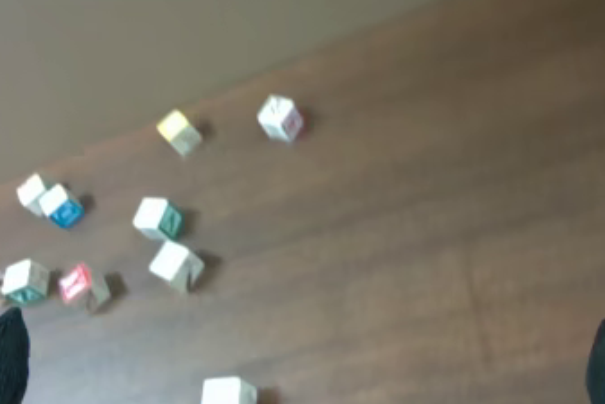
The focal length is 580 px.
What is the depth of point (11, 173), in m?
0.739
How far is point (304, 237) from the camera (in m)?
0.505
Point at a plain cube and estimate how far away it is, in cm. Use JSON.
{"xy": [176, 266], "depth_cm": 50.4}
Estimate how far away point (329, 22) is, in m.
0.634
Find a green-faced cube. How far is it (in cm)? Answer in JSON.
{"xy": [24, 277], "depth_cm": 57.2}
